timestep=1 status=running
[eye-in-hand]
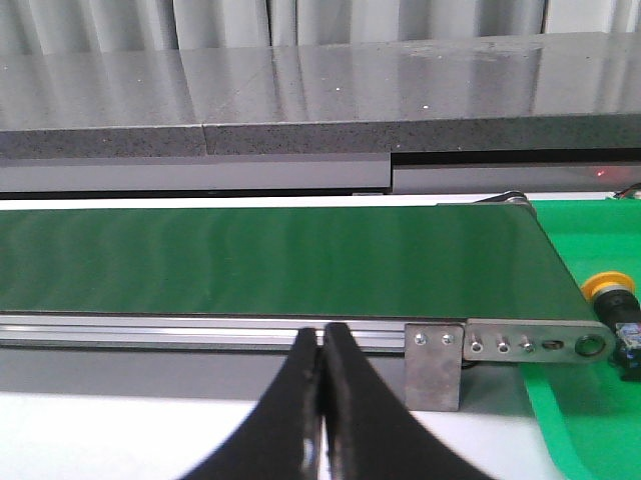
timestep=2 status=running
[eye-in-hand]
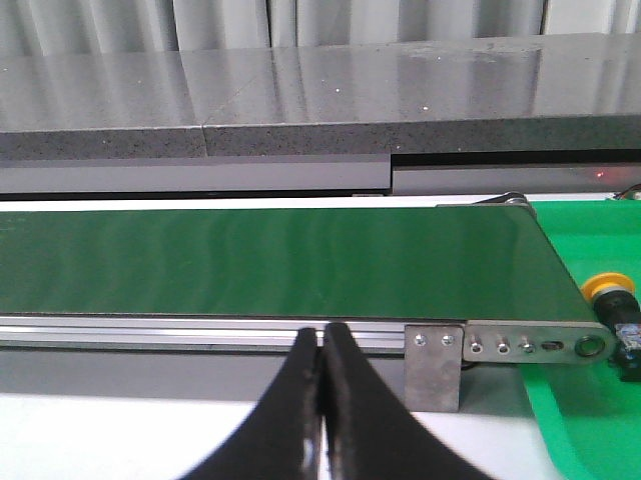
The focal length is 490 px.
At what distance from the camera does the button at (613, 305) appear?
It's about 34.7 cm away.
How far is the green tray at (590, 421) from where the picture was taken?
That's 29.9 cm.
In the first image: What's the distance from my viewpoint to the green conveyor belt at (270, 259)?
It's about 35.5 cm away.
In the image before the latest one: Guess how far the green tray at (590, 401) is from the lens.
Approximately 31.1 cm.
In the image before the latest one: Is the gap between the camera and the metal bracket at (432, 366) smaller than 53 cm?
yes
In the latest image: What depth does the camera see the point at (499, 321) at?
The camera is 28.1 cm from the point at (499, 321).
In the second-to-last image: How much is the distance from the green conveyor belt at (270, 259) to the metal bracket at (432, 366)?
roughly 13.3 cm
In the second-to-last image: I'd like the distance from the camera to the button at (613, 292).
Around 35.5 cm.
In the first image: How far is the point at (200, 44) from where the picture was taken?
It's about 119.2 cm away.
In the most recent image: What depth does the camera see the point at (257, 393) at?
33.9 cm or so.
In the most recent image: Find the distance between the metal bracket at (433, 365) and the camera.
Around 29.7 cm.
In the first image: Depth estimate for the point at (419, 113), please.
About 56.9 cm from the camera.
